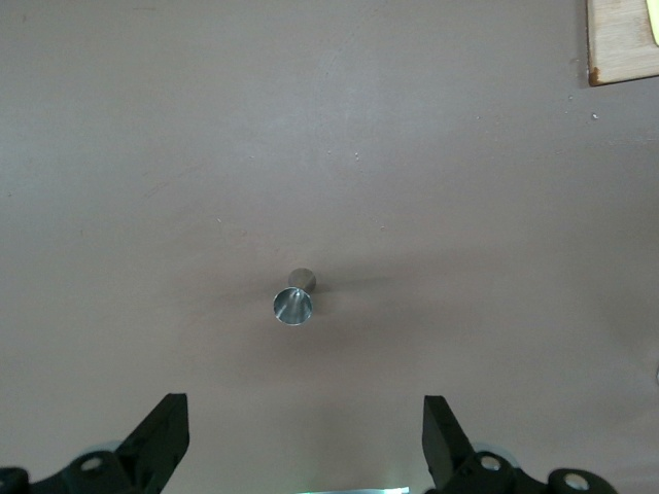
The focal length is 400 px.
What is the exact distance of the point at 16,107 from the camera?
1.818 feet

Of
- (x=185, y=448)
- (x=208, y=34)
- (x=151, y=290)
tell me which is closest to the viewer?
(x=185, y=448)

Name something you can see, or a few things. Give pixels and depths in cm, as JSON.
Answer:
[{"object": "small steel jigger", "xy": [293, 301], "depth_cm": 49.7}]

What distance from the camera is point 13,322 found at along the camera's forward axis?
2.017 feet

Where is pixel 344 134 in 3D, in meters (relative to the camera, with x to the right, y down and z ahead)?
(0.015, -0.162, 0.551)

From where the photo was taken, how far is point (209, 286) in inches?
23.52

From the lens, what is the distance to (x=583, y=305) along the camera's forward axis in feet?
1.933

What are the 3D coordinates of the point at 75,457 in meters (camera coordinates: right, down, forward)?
(-0.429, 0.343, 0.659)

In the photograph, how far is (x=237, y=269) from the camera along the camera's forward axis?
1.939 ft

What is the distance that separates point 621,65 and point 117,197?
27.74 inches

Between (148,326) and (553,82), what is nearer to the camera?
(553,82)

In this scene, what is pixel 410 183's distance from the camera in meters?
0.561

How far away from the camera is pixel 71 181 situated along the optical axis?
572 millimetres

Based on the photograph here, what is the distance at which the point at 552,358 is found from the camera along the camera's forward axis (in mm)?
606

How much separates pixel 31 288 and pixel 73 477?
2.110 ft

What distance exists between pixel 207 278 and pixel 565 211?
0.529 meters

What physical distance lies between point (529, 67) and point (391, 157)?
217 millimetres

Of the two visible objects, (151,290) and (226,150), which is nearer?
(226,150)
